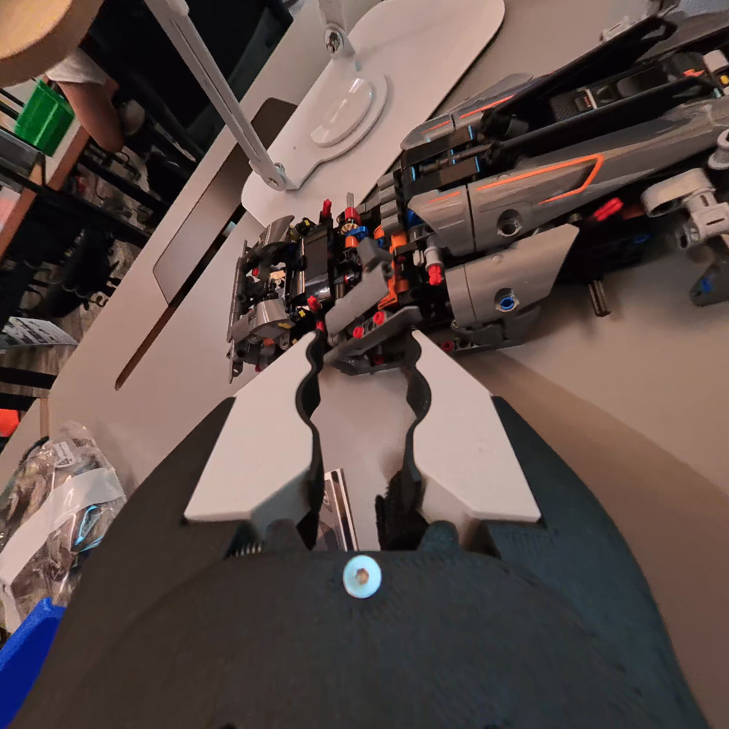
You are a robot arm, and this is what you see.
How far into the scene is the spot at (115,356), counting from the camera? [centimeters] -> 38.2
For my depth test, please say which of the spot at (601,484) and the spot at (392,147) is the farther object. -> spot at (392,147)
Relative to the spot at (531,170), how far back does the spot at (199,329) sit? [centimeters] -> 19.3
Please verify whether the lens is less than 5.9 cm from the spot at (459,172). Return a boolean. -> False
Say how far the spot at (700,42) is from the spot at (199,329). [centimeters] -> 34.5
